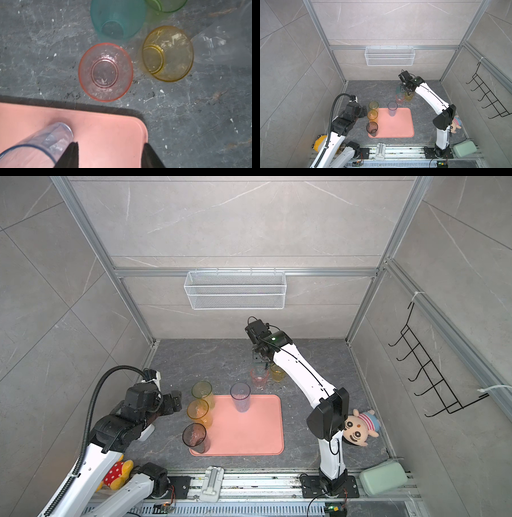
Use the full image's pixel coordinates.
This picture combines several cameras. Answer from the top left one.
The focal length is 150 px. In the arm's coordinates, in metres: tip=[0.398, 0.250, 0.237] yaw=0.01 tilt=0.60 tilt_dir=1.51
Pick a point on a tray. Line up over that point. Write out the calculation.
Tray: at (114, 121)
Where the gripper would land: (102, 102)
Offset right in the picture: about 0.024 m
Offset up in the picture: about -0.035 m
Picture right, in the arm's axes = (cos(yaw), sin(yaw)) = (cos(0.01), sin(0.01)) = (1.000, 0.010)
Picture up, in the arm's axes = (-sin(yaw), cos(yaw)) = (-0.010, 1.000)
Move = offset right * picture right + offset up * picture up = 0.024 * (1.000, 0.010) + (-0.035) * (-0.010, 1.000) = (0.024, -0.035) m
New position = tip + move = (0.398, 0.250) + (0.024, -0.035) = (0.422, 0.215) m
Length of the move = sqrt(0.024^2 + (-0.035)^2) = 0.042 m
Lined up before moving (within 0.02 m)? 0.042 >= 0.02, so no
